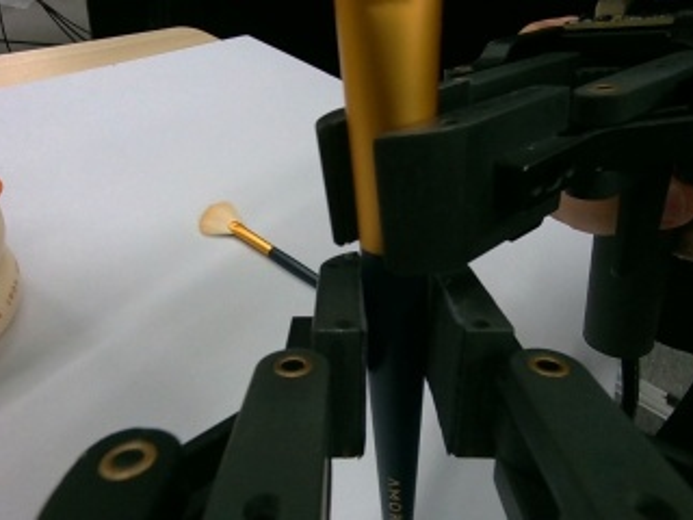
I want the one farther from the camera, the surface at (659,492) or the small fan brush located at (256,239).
The small fan brush located at (256,239).
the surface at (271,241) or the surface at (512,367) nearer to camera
The surface at (512,367).
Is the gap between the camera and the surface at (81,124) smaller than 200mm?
No.
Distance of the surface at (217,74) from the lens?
About 490mm.
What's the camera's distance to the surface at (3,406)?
About 201mm.
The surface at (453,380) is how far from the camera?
About 80mm.
